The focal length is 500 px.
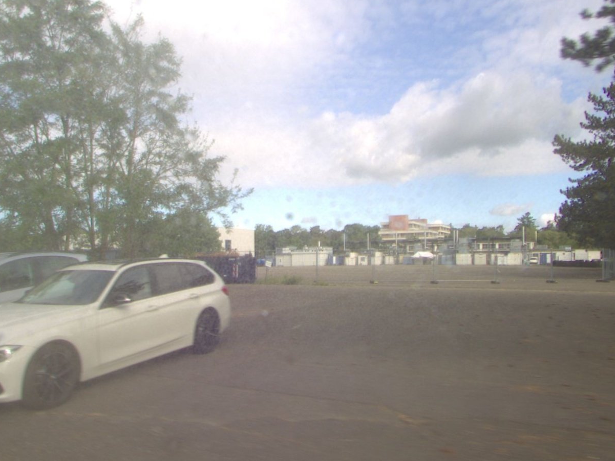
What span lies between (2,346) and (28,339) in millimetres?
243

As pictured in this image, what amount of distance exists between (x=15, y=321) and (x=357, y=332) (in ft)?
18.9

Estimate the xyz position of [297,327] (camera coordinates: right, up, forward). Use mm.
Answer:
(-217, -1789, 9594)

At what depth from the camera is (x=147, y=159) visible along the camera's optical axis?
69.2 ft

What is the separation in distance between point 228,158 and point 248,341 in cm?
1217

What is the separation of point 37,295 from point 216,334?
8.75 ft

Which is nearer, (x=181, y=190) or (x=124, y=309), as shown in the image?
(x=124, y=309)

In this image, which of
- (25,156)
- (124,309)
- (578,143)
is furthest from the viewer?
(578,143)

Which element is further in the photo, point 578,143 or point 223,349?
point 578,143

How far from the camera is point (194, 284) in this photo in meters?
7.32

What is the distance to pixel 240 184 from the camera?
64.7 feet

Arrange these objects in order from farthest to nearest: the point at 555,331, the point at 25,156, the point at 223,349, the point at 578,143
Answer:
the point at 578,143, the point at 25,156, the point at 555,331, the point at 223,349

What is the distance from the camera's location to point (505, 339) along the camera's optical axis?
8.36m

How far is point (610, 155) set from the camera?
41241 millimetres

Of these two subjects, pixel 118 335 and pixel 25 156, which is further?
pixel 25 156

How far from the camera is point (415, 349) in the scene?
7627mm

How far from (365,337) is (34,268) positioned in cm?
560

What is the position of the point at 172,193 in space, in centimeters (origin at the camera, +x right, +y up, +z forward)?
(-522, 137, 1896)

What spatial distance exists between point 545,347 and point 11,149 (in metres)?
15.0

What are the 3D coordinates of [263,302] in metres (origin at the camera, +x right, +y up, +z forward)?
(-1.29, -1.98, 14.22)

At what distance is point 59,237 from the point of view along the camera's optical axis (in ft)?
54.3

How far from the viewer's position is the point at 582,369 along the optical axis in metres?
6.52

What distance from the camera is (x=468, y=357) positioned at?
7.07 metres
